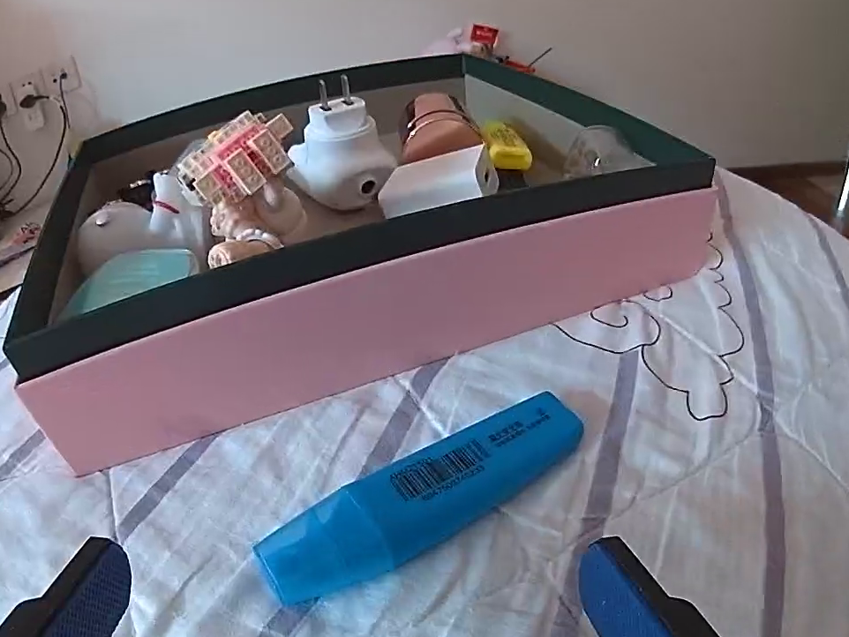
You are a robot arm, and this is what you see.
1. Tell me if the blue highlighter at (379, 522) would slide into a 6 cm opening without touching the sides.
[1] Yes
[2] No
[1] Yes
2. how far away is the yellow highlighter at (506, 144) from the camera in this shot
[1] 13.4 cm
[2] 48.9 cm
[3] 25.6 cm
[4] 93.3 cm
[3] 25.6 cm
